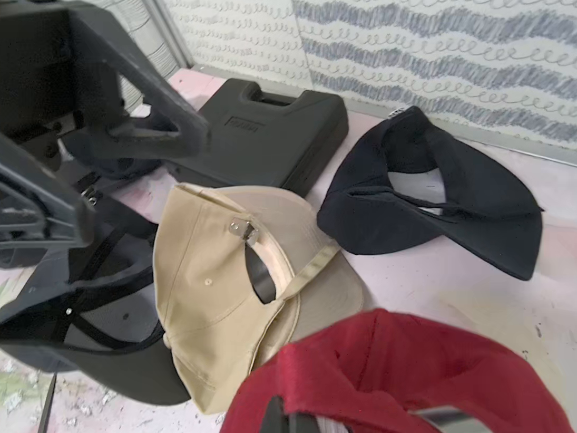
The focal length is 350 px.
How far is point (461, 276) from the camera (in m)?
0.360
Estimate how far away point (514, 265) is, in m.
0.325
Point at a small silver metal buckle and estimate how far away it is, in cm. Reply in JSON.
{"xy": [240, 227], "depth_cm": 37.2}
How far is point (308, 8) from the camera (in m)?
0.524
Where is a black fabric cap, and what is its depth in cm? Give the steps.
Location: (489, 211)
Opposite edges: (336, 173), (536, 203)
Span in the image = √((536 - 336)² + (203 - 173)²) = 202 px
Real span ≈ 20.7 cm
Depth = focal length × real span / span in the image = 350 × 20.7 / 202 = 35.9 cm
